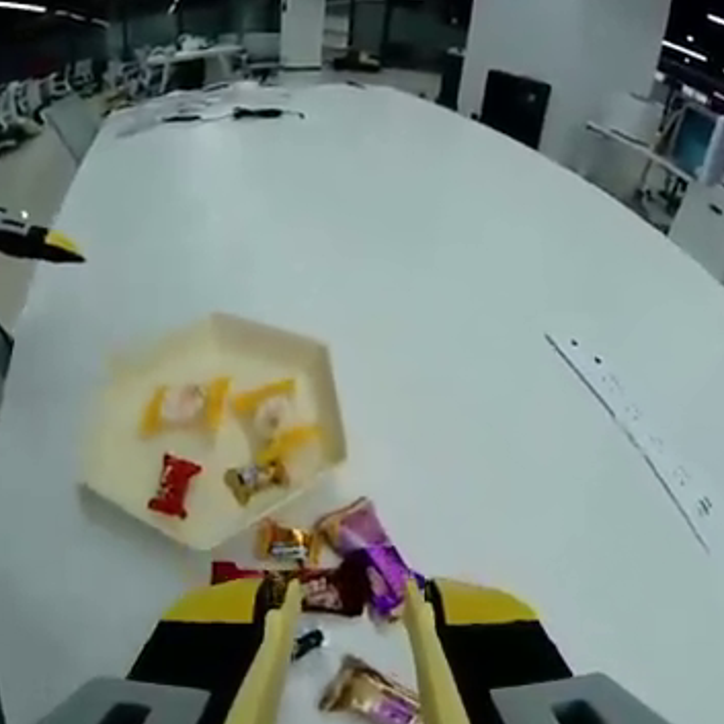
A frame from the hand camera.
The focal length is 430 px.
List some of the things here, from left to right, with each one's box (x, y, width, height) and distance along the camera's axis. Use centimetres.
gray mesh chair: [45, 94, 55, 70]; 86.4 cm
beige hexagonal tray: [82, 314, 265, 238]; 29.6 cm
yellow wrapped candy: [139, 375, 91, 64]; 32.0 cm
red wrapped candy: [148, 453, 55, 66]; 28.1 cm
gold wrapped candy: [224, 459, 65, 48]; 28.8 cm
yellow wrapped candy: [232, 377, 63, 68]; 32.0 cm
yellow wrapped candy: [256, 425, 66, 41]; 30.6 cm
gold wrapped candy: [256, 519, 64, 47]; 27.0 cm
dark red candy bar: [285, 560, 84, 57]; 24.8 cm
purple candy bar: [340, 511, 83, 106]; 25.4 cm
black monitor: [480, 70, 72, 80]; 212.7 cm
white ruler strip: [546, 332, 176, 222]; 32.5 cm

